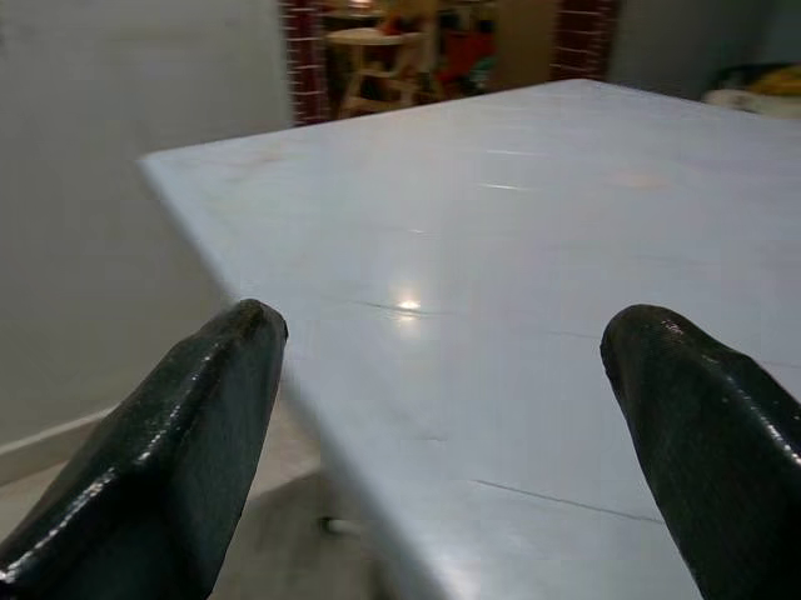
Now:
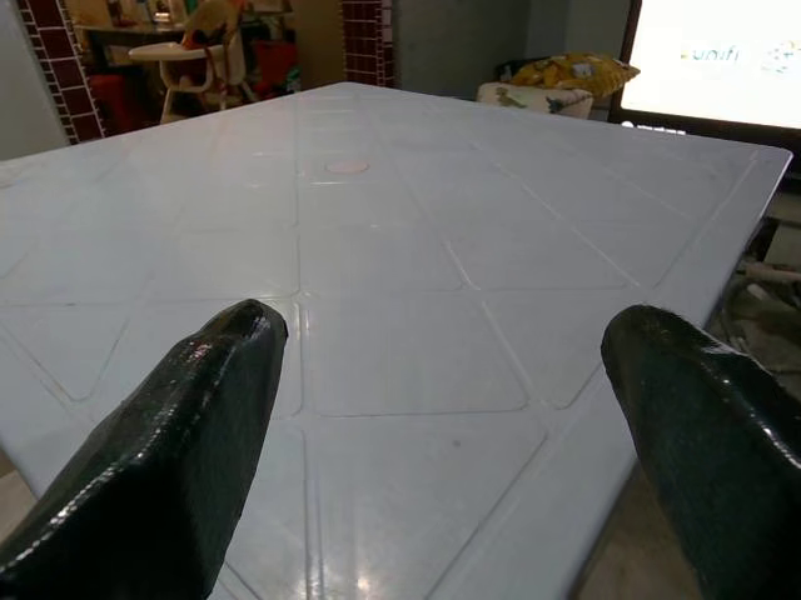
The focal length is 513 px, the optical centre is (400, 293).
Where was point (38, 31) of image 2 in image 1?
[292, 12]
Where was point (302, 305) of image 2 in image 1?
hidden
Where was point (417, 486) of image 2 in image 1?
out of view
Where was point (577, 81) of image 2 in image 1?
out of view
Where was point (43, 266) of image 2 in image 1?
[341, 257]
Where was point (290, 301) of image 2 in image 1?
hidden
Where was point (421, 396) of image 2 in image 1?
out of view
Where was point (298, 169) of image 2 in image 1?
[578, 176]
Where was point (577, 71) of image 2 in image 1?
out of view
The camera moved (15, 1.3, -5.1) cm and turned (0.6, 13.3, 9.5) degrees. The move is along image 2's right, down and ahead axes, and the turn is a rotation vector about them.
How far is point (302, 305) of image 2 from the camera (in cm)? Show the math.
In image 1: hidden, so can't triangulate
Estimated depth ≈ 33.2 cm
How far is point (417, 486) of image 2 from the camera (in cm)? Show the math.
In image 1: out of view, so can't triangulate
Estimated depth ≈ 21.1 cm
